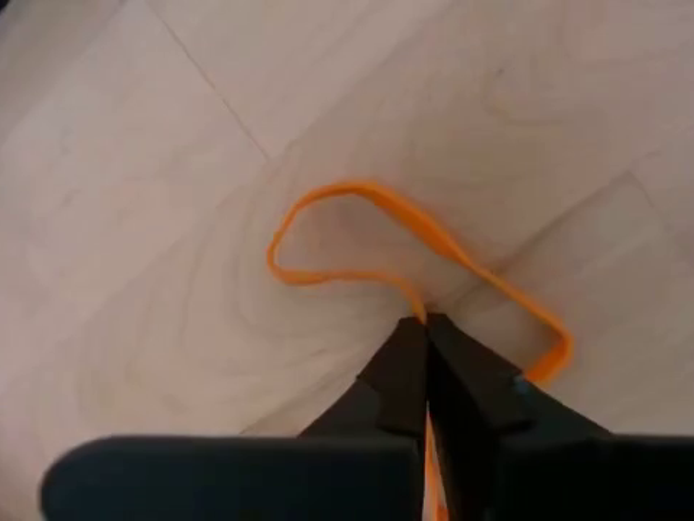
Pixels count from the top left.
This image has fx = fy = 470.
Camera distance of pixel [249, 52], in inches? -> It's roughly 3.6 in from the lens.
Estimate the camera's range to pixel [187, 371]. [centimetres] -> Looks like 11.3 cm.
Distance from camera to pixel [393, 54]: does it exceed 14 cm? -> No
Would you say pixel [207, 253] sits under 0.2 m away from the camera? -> Yes
